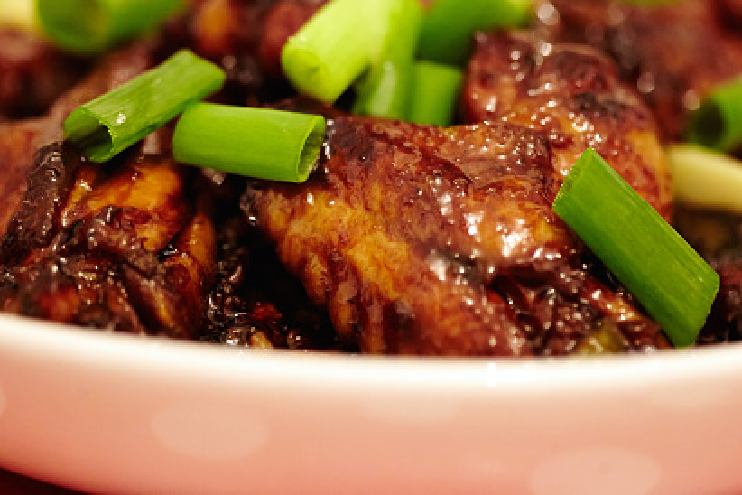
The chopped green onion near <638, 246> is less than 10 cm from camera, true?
No.
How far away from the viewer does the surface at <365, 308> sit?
20.0 cm.
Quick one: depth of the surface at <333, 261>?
20.5 cm.
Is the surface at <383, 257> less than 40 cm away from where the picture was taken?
Yes.
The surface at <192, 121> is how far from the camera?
21.8 cm.
